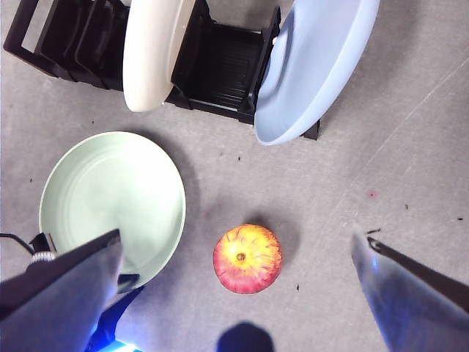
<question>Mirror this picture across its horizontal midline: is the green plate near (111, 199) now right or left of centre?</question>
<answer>left</answer>
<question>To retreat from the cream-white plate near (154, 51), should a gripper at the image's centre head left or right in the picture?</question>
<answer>right</answer>
